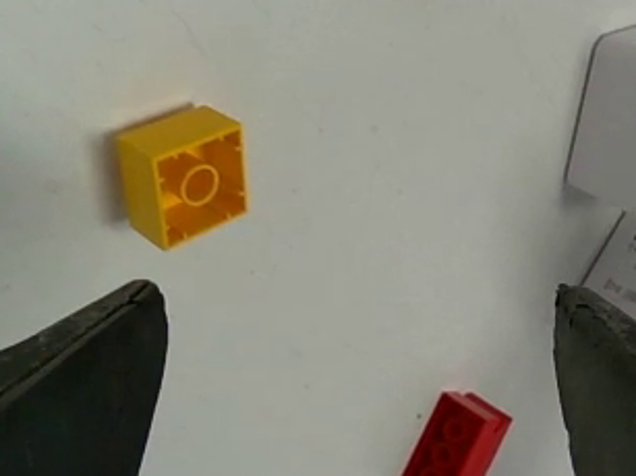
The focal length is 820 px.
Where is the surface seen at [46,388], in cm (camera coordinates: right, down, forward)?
(-3.3, 1.8, 10.3)

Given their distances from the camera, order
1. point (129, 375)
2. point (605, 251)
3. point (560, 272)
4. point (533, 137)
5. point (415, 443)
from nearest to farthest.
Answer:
point (129, 375)
point (533, 137)
point (415, 443)
point (560, 272)
point (605, 251)

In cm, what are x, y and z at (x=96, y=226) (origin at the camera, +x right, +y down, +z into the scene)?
(-6.6, -0.4, 25.2)

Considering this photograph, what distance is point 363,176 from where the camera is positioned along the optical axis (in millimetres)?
334

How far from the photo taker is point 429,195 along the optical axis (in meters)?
0.374

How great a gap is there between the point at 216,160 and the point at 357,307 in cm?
14.3

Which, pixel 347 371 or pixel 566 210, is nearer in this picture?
pixel 347 371

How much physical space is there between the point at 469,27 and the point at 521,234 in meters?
0.154

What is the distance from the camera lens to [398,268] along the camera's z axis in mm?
383

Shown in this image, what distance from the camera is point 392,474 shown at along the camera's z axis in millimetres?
468

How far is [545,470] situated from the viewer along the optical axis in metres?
0.671

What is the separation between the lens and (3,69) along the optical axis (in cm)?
21.1

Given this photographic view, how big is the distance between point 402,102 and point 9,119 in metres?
0.163

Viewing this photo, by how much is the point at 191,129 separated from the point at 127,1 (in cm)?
4.0

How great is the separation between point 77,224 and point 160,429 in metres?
0.100

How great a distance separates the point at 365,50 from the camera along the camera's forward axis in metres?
0.303

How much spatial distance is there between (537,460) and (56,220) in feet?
1.663

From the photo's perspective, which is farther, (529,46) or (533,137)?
(533,137)

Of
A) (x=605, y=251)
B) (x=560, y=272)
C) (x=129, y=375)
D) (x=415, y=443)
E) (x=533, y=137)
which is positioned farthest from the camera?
(x=605, y=251)

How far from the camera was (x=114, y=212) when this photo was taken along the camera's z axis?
0.255 metres

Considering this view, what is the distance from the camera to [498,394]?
0.531m

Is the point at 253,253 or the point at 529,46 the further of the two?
the point at 529,46

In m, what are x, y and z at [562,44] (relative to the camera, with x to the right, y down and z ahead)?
(0.125, -0.099, 0.403)
